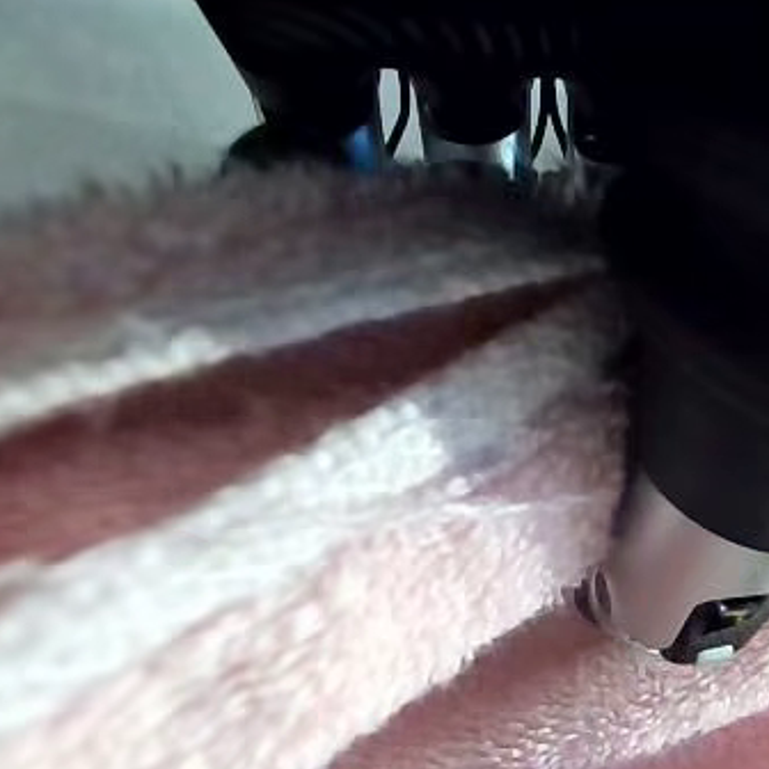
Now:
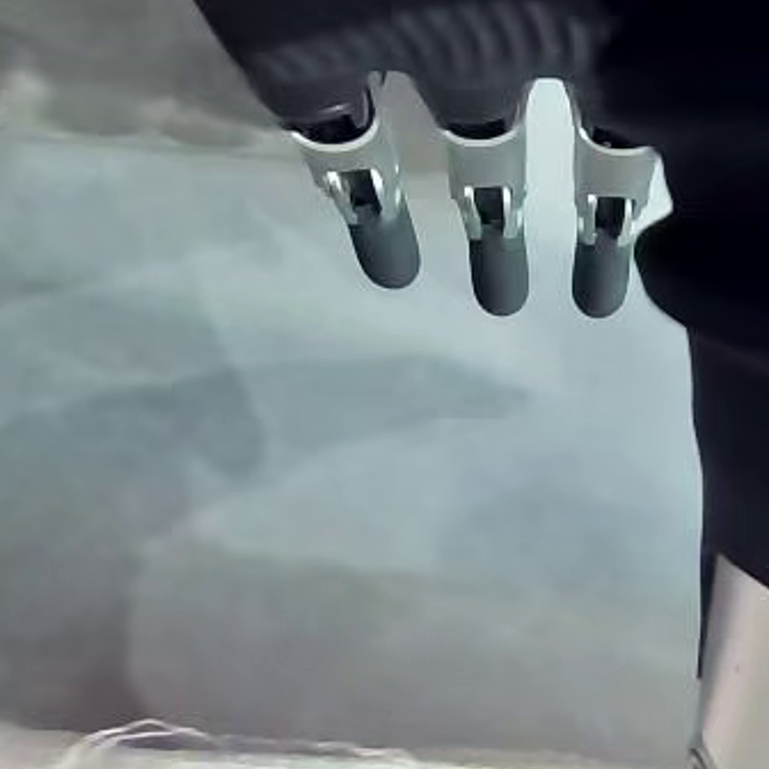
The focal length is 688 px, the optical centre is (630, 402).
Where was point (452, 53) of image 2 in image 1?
on the gripper
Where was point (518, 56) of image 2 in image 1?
on the gripper
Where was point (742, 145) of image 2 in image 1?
on the gripper
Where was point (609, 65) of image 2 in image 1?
on the gripper
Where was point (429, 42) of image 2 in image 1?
on the gripper
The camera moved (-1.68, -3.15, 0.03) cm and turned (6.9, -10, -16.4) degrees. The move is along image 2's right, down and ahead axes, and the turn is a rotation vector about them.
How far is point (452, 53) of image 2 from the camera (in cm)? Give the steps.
Same point in image 1: it moves with the camera, so can't triangulate
Depth ≈ 8.4 cm
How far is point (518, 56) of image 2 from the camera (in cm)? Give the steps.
Same point in image 1: it moves with the camera, so can't triangulate
Depth ≈ 8.2 cm
